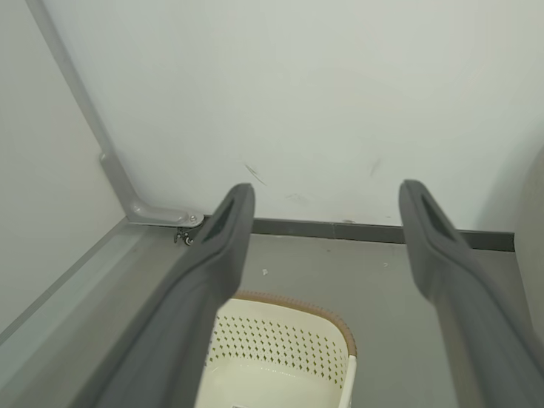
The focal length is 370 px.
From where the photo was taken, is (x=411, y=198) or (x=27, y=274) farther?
(x=27, y=274)

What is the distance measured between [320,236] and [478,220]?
314 millimetres

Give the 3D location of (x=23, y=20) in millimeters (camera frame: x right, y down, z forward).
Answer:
(-447, -330, 664)

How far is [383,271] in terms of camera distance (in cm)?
69.6

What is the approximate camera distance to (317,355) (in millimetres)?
526

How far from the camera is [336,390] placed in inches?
20.77

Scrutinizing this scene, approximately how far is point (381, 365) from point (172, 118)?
57.9 cm

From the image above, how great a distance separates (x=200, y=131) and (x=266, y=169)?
149 millimetres

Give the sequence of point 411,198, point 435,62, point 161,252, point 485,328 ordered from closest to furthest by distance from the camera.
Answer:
1. point 485,328
2. point 411,198
3. point 435,62
4. point 161,252

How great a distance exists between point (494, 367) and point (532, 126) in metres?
0.568

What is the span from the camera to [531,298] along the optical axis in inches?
17.21

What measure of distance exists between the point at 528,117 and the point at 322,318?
0.406 m

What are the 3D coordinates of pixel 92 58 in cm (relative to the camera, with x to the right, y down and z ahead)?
(-34.4, -28.0, 71.6)

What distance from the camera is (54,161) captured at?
741 mm

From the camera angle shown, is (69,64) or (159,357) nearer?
(159,357)

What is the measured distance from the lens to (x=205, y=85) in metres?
0.660

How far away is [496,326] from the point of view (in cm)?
6.3

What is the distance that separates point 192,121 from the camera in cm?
72.5

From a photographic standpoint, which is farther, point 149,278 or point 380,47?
point 149,278

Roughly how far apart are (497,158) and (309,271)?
397 millimetres

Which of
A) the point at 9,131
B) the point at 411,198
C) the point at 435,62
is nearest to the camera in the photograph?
the point at 411,198

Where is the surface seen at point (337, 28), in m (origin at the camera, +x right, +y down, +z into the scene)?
(0.095, -0.255, 0.511)

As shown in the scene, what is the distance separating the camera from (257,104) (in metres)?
0.645
